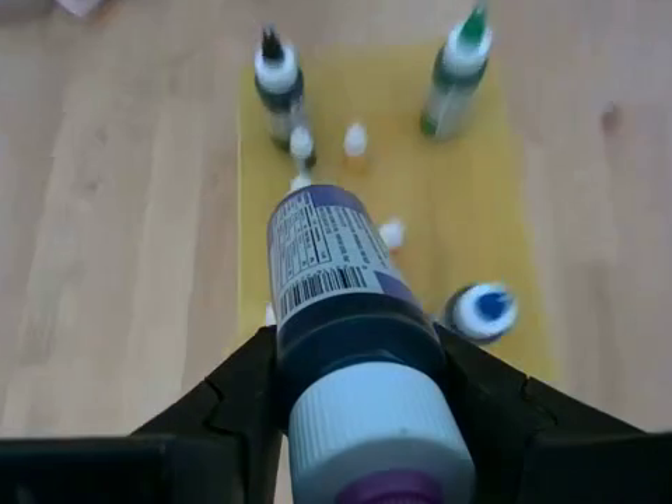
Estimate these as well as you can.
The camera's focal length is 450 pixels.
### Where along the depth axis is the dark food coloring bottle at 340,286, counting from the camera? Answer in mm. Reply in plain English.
The dark food coloring bottle at 340,286 sits about 91 millimetres away.

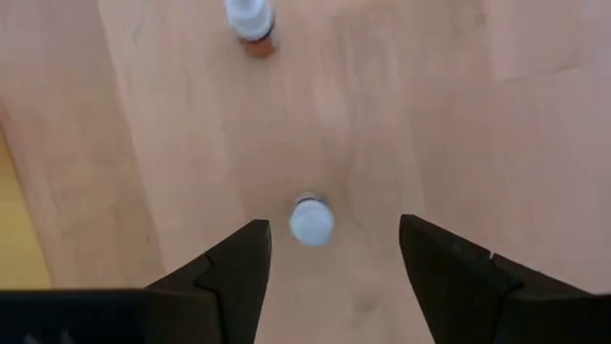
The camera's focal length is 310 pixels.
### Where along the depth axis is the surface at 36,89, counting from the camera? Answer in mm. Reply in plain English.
The surface at 36,89 sits about 152 millimetres away.

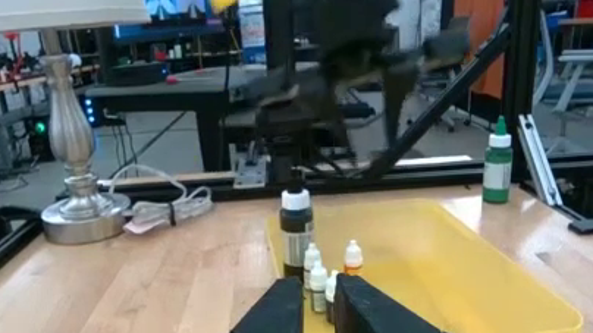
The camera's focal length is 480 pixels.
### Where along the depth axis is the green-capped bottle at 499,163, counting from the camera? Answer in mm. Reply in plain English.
The green-capped bottle at 499,163 sits about 674 millimetres away.

